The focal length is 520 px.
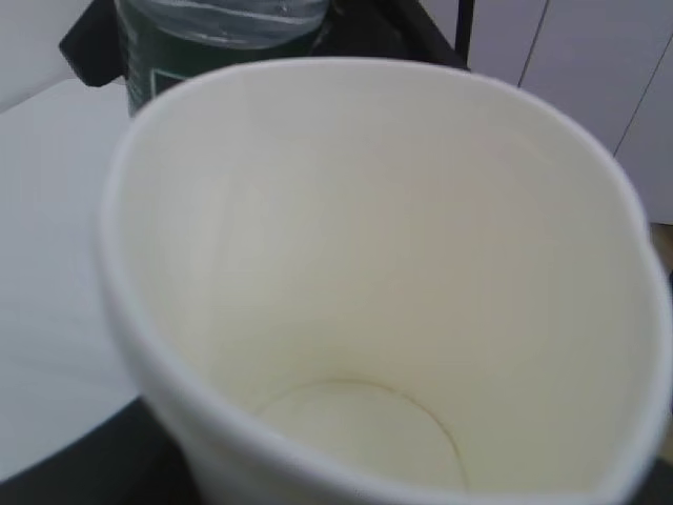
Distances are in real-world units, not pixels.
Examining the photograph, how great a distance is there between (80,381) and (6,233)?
0.191 m

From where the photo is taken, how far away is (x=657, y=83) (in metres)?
1.084

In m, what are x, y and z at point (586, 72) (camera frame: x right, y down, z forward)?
(0.527, -0.345, 1.102)

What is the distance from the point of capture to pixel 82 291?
1.360 feet

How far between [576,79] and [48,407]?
3.728ft

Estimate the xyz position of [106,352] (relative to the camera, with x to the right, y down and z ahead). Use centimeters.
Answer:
(-16.4, 8.4, 37.1)

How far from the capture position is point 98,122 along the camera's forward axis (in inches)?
25.33

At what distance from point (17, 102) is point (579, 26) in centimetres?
100.6

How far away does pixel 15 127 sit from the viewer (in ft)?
1.998

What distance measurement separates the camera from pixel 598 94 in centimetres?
112.7

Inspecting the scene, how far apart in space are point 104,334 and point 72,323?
27 mm

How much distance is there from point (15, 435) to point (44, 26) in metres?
0.552

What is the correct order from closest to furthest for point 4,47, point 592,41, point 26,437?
1. point 26,437
2. point 4,47
3. point 592,41

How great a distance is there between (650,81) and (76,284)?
115.0cm

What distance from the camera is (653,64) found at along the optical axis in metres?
1.066

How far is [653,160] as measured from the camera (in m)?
1.196

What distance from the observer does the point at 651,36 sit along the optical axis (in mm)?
1031

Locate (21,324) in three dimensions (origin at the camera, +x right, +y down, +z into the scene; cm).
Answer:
(-23.1, 6.5, 38.2)

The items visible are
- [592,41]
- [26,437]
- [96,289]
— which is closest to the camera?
[26,437]

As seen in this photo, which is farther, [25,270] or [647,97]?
[647,97]

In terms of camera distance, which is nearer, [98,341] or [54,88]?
[98,341]

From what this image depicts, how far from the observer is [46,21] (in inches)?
26.28

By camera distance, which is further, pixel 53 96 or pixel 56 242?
pixel 53 96
